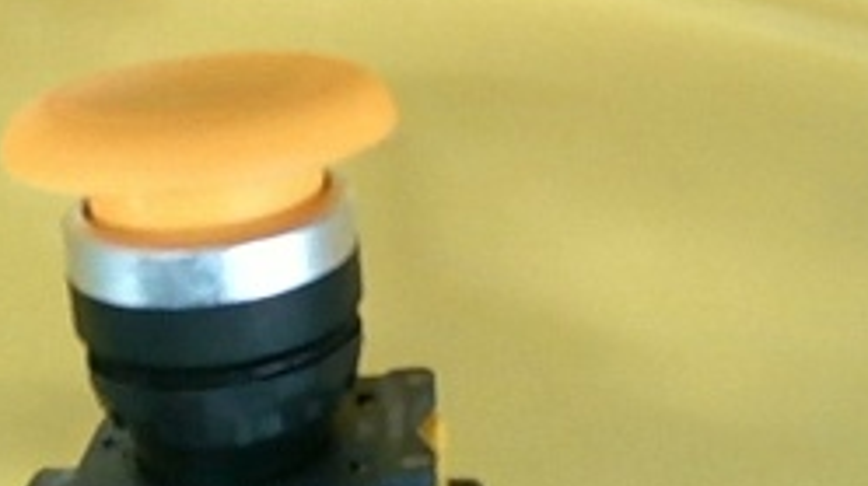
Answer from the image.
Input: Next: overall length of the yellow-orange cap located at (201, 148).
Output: 3.8 centimetres
